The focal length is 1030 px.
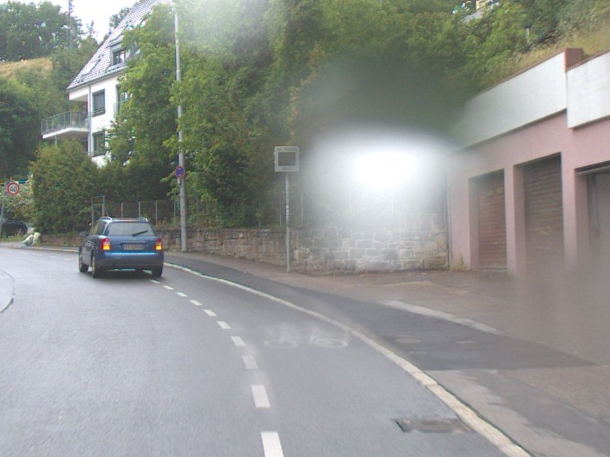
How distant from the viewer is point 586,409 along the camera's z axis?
7.93m

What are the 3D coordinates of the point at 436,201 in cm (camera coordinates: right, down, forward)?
(343, -67, 2680)

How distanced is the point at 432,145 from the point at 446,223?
192 cm

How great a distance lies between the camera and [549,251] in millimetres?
20789

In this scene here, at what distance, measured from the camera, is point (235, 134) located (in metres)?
28.4

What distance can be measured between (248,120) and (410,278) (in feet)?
34.0

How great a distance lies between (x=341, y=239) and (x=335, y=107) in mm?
3335

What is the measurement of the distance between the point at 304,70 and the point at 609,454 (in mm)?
22776

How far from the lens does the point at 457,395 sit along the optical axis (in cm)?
851

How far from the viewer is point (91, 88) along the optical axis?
7485cm

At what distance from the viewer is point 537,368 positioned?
9.97 meters

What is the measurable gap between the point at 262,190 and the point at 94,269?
17.6ft

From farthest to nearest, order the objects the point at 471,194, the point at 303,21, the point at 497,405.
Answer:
the point at 303,21 → the point at 471,194 → the point at 497,405

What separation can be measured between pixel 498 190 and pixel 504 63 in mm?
2938

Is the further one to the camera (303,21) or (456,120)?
(303,21)

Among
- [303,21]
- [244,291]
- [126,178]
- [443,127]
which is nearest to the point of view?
[244,291]

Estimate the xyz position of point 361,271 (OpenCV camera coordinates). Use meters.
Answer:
(1.47, 1.05, 26.55)

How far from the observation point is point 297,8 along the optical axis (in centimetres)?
2831

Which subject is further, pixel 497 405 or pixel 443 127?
pixel 443 127

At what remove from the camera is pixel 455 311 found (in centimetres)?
1542

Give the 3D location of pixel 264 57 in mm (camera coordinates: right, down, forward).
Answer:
(-1293, -5143, 32235)

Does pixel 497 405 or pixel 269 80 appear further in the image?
pixel 269 80

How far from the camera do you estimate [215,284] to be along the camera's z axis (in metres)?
22.9
